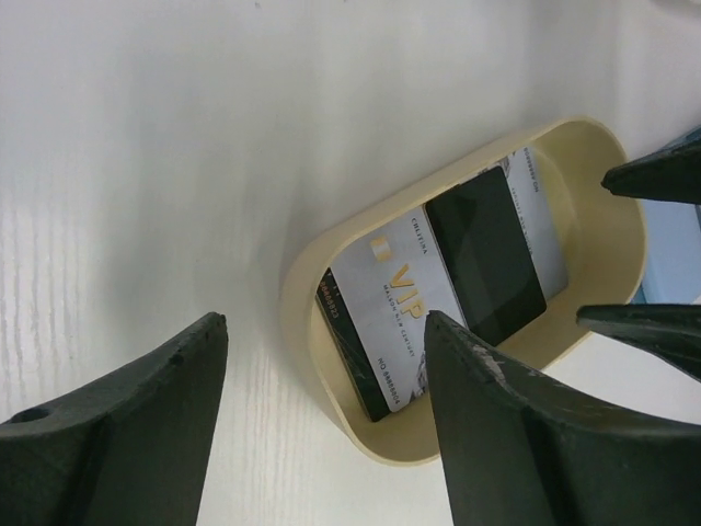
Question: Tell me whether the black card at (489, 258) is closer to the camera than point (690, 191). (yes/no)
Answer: No.

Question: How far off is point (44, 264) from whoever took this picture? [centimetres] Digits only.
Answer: 16.9

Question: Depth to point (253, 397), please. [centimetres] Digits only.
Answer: 20.6

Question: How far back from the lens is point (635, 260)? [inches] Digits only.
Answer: 9.8

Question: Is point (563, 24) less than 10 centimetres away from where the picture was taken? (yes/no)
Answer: No.

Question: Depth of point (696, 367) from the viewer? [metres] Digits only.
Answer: 0.176

